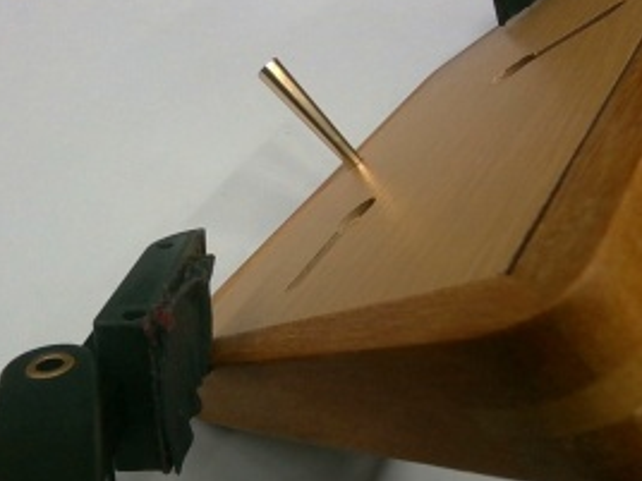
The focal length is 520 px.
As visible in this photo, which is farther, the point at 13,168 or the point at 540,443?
the point at 13,168

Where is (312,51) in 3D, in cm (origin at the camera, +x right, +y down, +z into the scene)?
(-0.5, -9.3, 26.0)

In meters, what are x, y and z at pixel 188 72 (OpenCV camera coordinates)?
(-0.065, -0.082, 0.252)

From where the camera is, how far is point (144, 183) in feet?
0.658

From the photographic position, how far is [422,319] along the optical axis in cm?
5.6

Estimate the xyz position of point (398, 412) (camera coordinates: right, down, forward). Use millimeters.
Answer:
(9, 21, 64)

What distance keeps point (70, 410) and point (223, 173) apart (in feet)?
0.499

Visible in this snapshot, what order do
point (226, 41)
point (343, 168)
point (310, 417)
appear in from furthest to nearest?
point (226, 41) → point (343, 168) → point (310, 417)

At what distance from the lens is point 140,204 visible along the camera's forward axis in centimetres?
19.3

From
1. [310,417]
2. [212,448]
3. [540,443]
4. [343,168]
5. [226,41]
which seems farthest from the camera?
[226,41]

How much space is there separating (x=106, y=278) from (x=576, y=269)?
15.6 centimetres

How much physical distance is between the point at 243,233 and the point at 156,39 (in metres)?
0.151

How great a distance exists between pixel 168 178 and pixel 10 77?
125 millimetres

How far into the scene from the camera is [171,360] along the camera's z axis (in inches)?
2.89

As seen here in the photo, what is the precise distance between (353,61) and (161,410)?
21.7 cm

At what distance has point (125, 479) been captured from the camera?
12.7cm

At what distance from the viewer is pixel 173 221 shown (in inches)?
7.35

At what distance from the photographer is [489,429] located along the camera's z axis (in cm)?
5.6

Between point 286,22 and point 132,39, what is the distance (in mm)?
82

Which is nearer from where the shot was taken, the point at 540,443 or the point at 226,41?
the point at 540,443

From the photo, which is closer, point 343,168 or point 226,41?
point 343,168

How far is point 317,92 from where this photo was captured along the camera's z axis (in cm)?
23.7

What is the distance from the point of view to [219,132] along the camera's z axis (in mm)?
219
